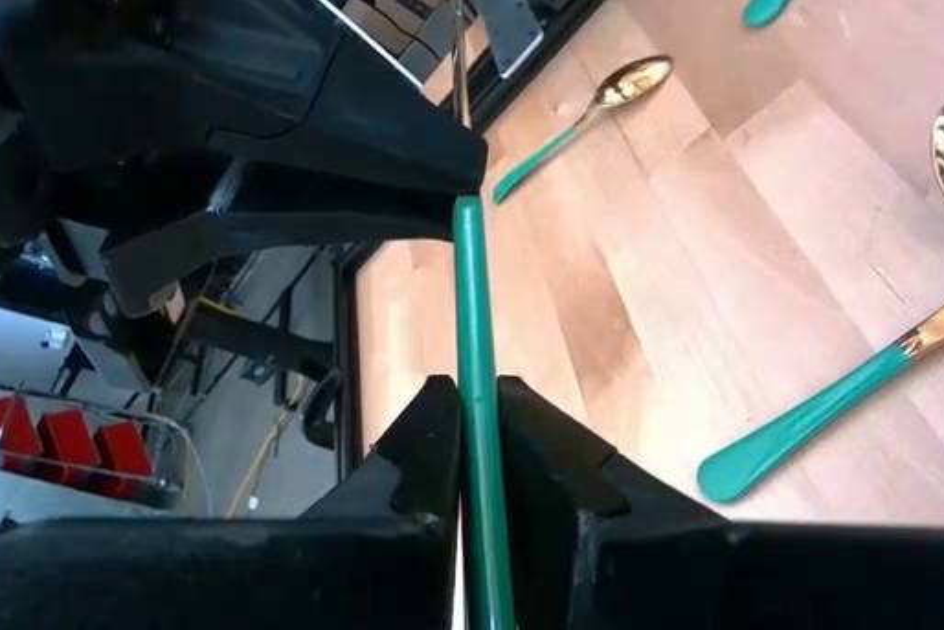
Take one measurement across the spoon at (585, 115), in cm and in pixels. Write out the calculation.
Physical size ≈ 15.4 cm
Opposite edges: (500, 180), (667, 55)
Size in pixels = √((667 − 500)² + (180 − 55)²) = 209 px
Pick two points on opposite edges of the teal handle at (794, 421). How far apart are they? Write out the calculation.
Physical size ≈ 10.1 cm
Opposite edges: (703, 493), (893, 345)
Size in pixels = √((893 − 703)² + (493 − 345)²) = 241 px
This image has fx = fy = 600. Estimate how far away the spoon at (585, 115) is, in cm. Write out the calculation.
Distance from the camera = focal length × physical size / size in pixels = 600 × 15.4 / 209 = 44.2 cm
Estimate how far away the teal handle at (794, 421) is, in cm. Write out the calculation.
Distance from the camera = focal length × physical size / size in pixels = 600 × 10.1 / 241 = 25.1 cm
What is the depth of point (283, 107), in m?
0.111
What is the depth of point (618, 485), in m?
0.065
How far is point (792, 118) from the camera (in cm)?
30.8
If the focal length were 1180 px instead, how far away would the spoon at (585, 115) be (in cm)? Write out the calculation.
Distance from the camera = focal length × physical size / size in pixels = 1180 × 15.4 / 209 = 86.9 cm
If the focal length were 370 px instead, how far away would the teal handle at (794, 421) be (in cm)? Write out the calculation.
Distance from the camera = focal length × physical size / size in pixels = 370 × 10.1 / 241 = 15.5 cm
